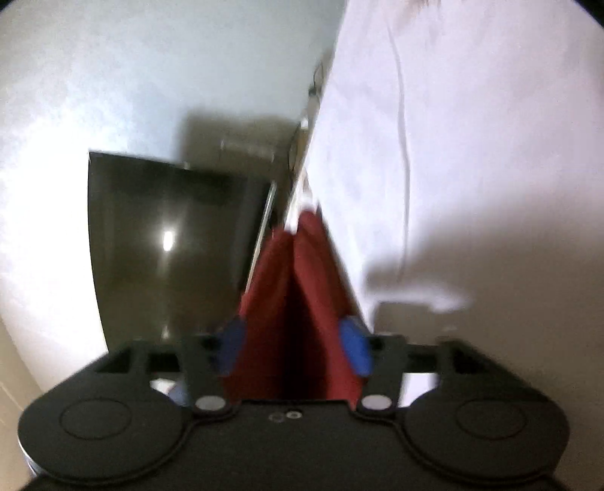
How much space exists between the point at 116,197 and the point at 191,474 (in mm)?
1058

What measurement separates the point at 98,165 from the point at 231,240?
0.574 metres

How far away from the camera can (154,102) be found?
93.3cm

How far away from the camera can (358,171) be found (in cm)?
23.1

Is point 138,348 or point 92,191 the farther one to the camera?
point 92,191

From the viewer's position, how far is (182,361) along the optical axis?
0.077 metres

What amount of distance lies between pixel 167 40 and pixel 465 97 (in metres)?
1.197

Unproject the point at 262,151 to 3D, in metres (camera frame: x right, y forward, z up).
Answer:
(-0.114, 0.975, 0.386)

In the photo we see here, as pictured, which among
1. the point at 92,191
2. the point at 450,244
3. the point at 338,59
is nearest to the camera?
the point at 450,244

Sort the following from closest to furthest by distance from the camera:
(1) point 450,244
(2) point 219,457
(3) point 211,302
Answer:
(2) point 219,457, (1) point 450,244, (3) point 211,302

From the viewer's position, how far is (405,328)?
0.137 metres

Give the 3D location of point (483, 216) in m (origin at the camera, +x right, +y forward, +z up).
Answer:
(0.079, 0.099, 0.017)

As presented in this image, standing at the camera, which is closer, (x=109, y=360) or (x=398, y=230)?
(x=109, y=360)

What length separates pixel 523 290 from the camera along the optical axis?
73 millimetres

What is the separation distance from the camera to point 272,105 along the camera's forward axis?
99.8cm

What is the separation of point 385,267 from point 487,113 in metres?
0.107

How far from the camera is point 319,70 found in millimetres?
916

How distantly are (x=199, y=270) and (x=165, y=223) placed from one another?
23.2 centimetres

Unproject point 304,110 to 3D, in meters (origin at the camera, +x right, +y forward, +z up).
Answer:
(0.043, 1.000, 0.575)

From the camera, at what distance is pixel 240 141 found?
0.945 metres

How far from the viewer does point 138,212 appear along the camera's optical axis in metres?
0.901

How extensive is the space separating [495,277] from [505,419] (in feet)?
0.202

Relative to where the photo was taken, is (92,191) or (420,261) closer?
(420,261)
